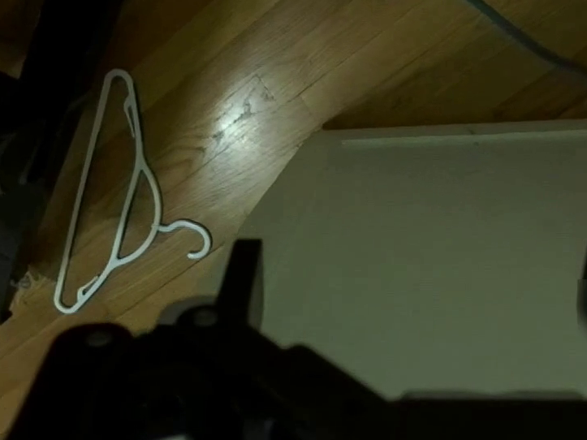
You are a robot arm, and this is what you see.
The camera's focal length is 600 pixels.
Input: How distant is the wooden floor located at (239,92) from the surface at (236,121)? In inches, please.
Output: 1.6 inches.
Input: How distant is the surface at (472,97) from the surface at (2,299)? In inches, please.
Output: 28.3 inches.
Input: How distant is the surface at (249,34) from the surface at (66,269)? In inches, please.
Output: 19.4 inches.
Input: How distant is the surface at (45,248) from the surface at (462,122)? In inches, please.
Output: 26.9 inches.
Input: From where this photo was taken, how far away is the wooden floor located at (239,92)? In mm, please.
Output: 838 millimeters.
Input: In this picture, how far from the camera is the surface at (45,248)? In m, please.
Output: 0.985 meters.
